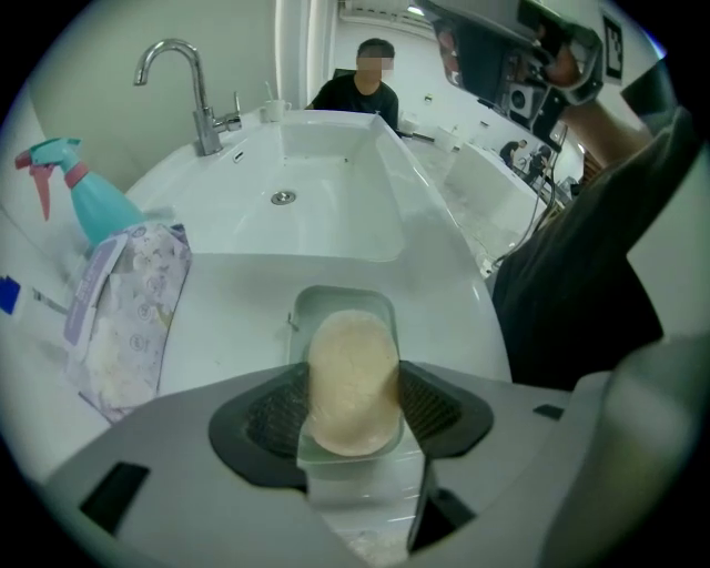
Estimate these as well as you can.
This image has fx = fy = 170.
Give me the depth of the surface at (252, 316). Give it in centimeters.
Looks like 11.8 cm.

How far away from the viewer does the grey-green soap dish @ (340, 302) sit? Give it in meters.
I'd estimate 0.134 m.

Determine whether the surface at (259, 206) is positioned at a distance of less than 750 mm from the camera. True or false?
true

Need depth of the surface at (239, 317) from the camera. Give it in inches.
Its depth is about 4.6 in.

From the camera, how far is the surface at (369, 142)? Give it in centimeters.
Approximately 41.1 cm.

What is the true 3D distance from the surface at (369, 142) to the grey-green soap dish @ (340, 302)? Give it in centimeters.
About 51.6 cm apart.

